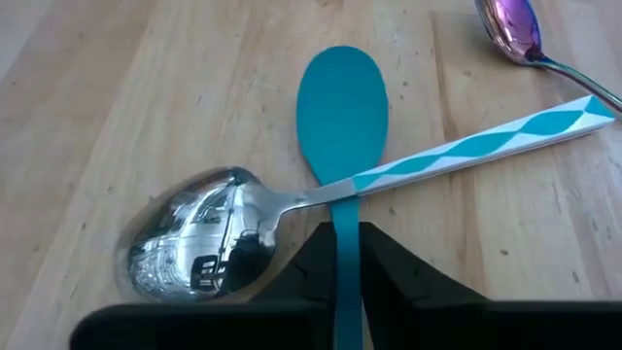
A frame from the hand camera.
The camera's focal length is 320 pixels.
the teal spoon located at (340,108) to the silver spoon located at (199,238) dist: 53mm
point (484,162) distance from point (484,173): 3mm
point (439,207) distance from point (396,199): 13mm
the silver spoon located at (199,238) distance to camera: 81mm
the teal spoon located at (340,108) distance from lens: 92mm
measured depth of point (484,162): 96mm
